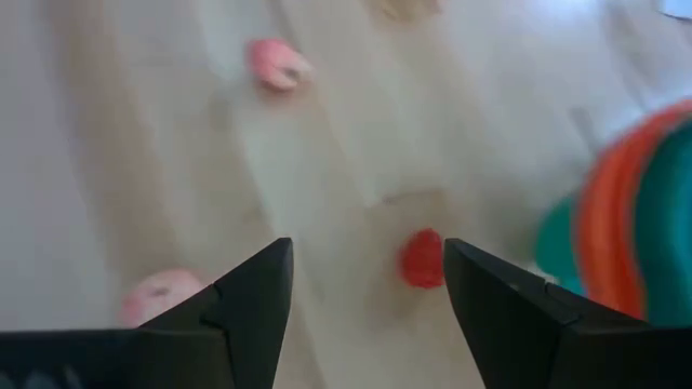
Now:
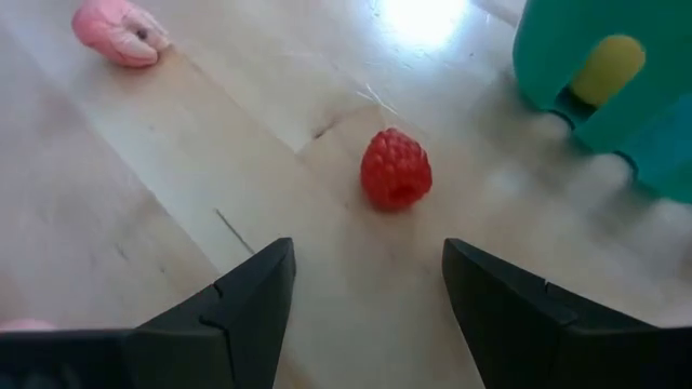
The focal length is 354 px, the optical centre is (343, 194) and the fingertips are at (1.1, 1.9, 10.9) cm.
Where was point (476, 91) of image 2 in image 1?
[519, 224]
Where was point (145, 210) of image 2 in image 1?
[251, 215]
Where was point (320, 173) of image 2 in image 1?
[377, 230]
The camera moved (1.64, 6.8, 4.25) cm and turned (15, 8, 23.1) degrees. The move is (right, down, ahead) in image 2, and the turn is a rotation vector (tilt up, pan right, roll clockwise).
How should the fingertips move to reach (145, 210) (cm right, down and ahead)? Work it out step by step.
Match in image 1: (251, 215)
Lens distortion: small
Corrected for the turn = (251, 215) rotated by (-15, -8, -23.1) degrees = (226, 363)
Disparity in y = 363 - 210 = 153 px
Pixels from centre = 363 - 194 = 169 px
Depth = (focal length * move down - pixels from centre * move ahead) / disparity = (354 * 6.8 - 169 * 4.25) / 153 = (2407.2 - 718.25) / 153 = 1688.95 / 153 = 11.0 cm
Right of the camera = (x - centre x) * depth / focal length = (145 - 343) * 11.0 / 354 = -6.2 cm
Down from the camera = (y - centre y) * depth / focal length = (210 - 194) * 11.0 / 354 = 0.5 cm
From the fingertips = (right, down, depth) - fingertips = (-6.2, 0.5, 11.0) - (1.1, 1.9, 10.9) = (-7.3, -1.4, 0.1) cm
Is that point where the fingertips would close? no
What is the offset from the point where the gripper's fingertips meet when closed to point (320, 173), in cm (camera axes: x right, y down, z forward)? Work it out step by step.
Match in image 1: (377, 230)
Lens distortion: small
Corrected for the turn = (377, 230) rotated by (-15, -8, -23.1) degrees = (360, 318)
Disparity in y = 318 - 173 = 145 px
Pixels from centre = 318 - 194 = 124 px
Depth = (focal length * move down - pixels from centre * move ahead) / disparity = (354 * 6.8 - 124 * 4.25) / 145 = (2407.2 - 527) / 145 = 1880.2 / 145 = 13.0 cm
Right of the camera = (x - centre x) * depth / focal length = (320 - 343) * 13.0 / 354 = -0.8 cm
Down from the camera = (y - centre y) * depth / focal length = (173 - 194) * 13.0 / 354 = -0.8 cm
From the fingertips = (right, down, depth) - fingertips = (-0.8, -0.8, 13.0) - (1.1, 1.9, 10.9) = (-1.9, -2.7, 2.1) cm
Is that point where the fingertips would close? no
